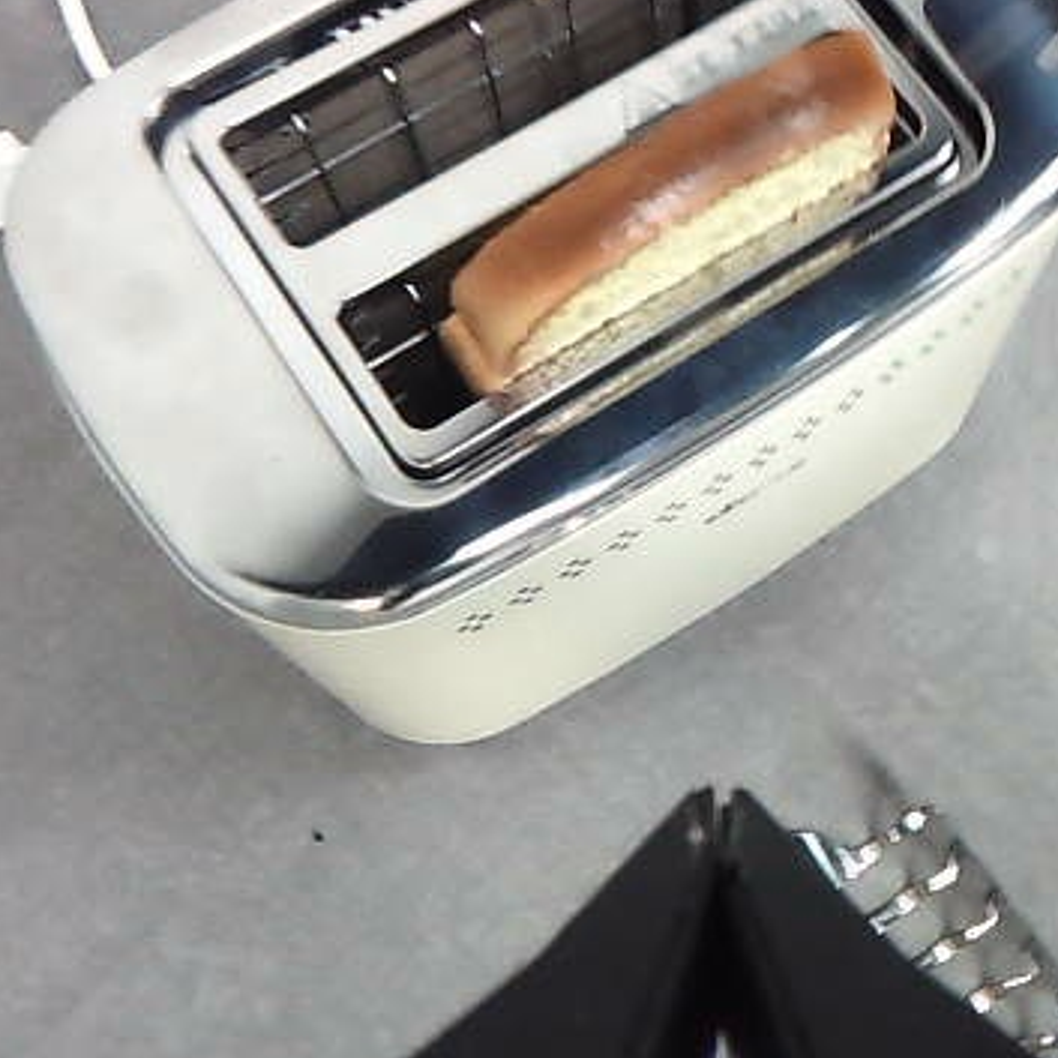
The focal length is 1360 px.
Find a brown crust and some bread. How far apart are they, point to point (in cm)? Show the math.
Brown crust: at (825, 91), depth ~ 30.1 cm
Bread: at (705, 196), depth ~ 29.5 cm
Offset across the image ~ 3.6 cm
Depth offset = 30.1 - 29.5 = 0.6 cm
Total distance = sqrt(offset across the image**2 + depth offset**2) = sqrt(3.6**2 + 0.6**2) = 3.6 cm
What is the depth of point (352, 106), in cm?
34.0
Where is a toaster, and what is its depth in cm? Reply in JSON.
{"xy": [247, 220], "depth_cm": 30.8}
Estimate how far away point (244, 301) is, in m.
0.30
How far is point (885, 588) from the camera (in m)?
0.48
